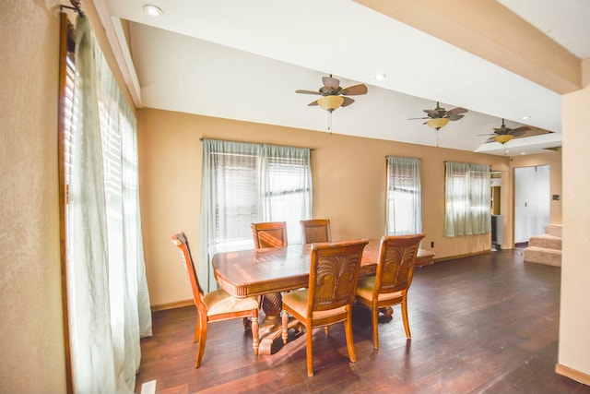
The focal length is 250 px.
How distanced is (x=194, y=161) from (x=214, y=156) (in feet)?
0.85

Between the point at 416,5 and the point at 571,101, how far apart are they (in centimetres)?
177

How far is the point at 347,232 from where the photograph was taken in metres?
4.37

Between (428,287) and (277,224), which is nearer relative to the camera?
(277,224)

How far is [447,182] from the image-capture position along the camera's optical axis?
5422 millimetres

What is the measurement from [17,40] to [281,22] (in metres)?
1.33

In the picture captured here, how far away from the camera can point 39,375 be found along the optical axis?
30.8 inches

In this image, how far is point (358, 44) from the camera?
1801 mm

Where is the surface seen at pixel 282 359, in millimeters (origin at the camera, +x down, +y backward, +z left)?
(1372, -2072, 105)

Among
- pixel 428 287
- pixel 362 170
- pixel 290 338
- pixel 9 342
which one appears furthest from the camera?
pixel 362 170

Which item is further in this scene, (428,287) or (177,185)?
(428,287)

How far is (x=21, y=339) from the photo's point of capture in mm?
706

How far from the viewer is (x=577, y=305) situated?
187cm

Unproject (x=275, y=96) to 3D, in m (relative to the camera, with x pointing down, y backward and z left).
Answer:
(-1.34, -3.26, 0.26)

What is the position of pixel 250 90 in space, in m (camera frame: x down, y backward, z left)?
(-1.34, -3.10, 0.56)

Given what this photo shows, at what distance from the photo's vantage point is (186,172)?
10.5 feet

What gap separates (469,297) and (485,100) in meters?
2.57

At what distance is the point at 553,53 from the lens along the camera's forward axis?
1672mm

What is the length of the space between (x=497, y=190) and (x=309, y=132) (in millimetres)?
6735

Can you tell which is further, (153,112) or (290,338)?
(153,112)

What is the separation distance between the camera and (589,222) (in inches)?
71.4

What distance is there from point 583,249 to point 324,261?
1951 mm

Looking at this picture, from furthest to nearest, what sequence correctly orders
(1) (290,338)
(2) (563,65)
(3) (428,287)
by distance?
(3) (428,287)
(1) (290,338)
(2) (563,65)
